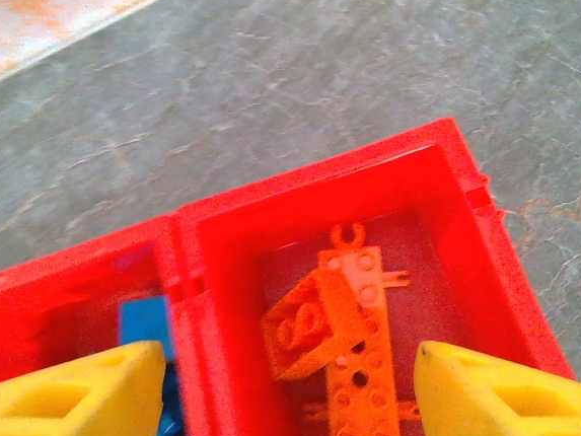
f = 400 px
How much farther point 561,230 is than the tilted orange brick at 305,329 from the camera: 2.8 centimetres.
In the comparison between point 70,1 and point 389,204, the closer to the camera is point 389,204.
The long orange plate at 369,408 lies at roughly 18.3 centimetres from the camera.
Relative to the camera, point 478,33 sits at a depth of 24.4 centimetres.
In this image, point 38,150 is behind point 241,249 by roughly 8.5 centimetres.
